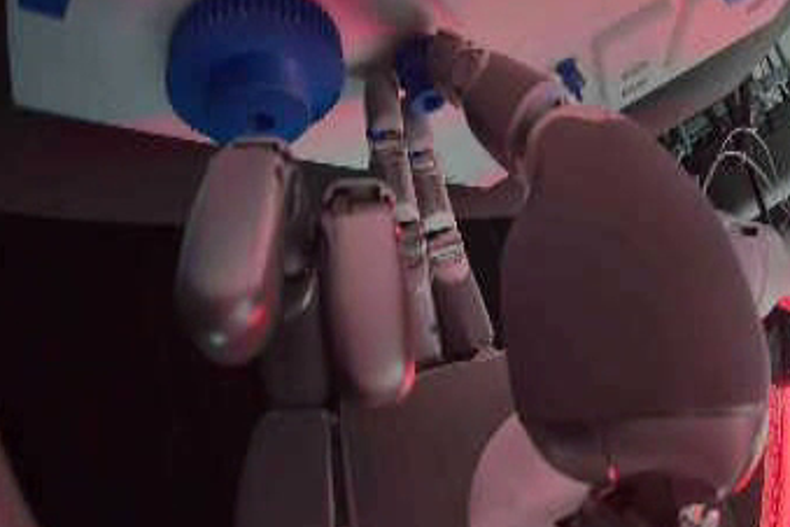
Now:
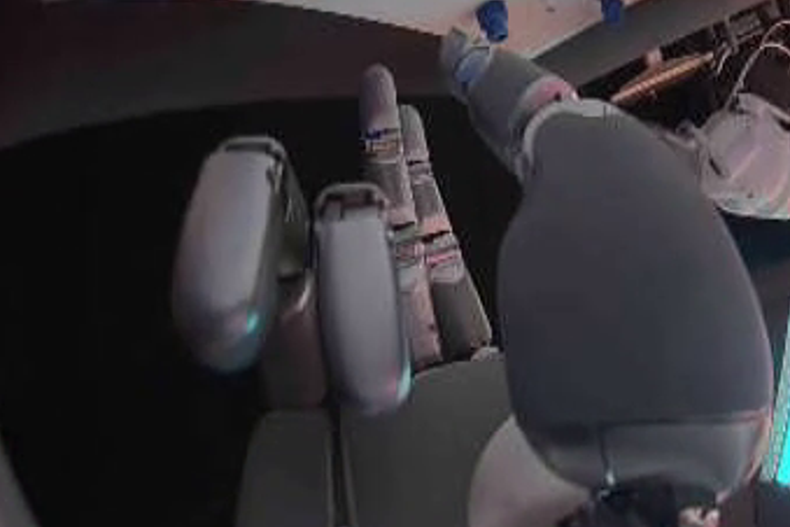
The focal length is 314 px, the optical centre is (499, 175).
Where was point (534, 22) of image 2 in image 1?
[487, 160]
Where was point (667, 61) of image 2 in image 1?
hidden
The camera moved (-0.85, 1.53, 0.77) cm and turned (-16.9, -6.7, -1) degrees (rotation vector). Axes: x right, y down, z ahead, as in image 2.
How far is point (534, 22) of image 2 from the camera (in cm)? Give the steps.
Match in image 1: (487, 160)
Lens distortion: too large to triangulate
Depth by eye ≈ 27.8 cm
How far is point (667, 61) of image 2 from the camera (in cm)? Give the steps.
Match in image 1: hidden, so can't triangulate
Depth by eye ≈ 152.6 cm
